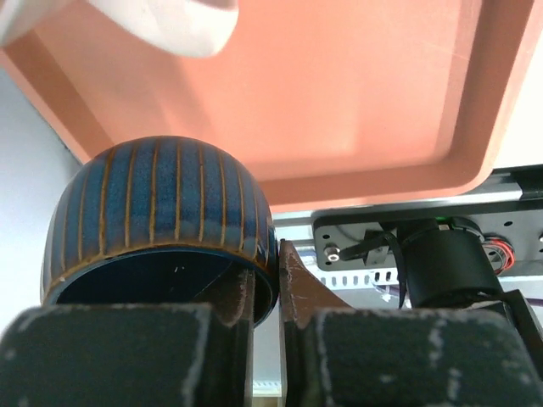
Q: Work out how far the blue striped mug @ (152, 203) is from the camera's viewpoint.
A: around 9.4 centimeters
Q: Is the surface at (523, 133) nearer the camera than the surface at (302, 98) is? (yes/no)
A: no
Q: Report the depth value at the surface at (316, 215).
A: around 27.4 centimeters
Q: From this vantage point, how far off is the surface at (55, 40)?
A: around 15.9 centimeters
Q: how far away is the surface at (406, 319) from the camera in this shot
A: around 3.4 centimeters
